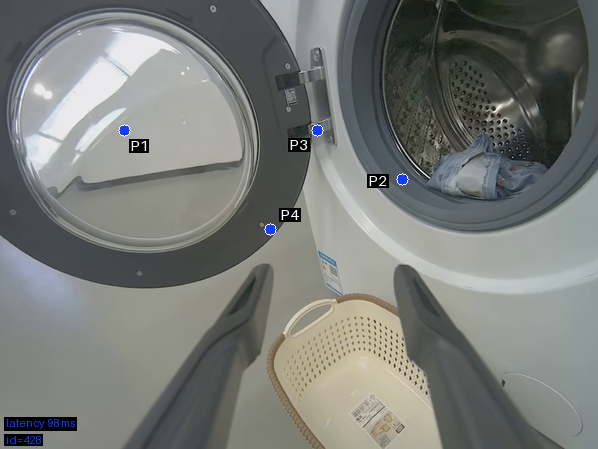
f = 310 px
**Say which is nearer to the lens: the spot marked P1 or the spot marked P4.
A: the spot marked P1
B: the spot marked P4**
A

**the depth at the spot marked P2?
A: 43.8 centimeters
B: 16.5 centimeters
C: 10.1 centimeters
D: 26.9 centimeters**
A

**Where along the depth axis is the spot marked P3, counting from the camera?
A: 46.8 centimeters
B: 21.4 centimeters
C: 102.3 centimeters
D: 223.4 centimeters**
A

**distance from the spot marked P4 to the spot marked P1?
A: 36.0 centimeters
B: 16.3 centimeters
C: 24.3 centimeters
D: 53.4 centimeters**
C

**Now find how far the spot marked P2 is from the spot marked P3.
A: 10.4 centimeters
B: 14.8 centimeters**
B

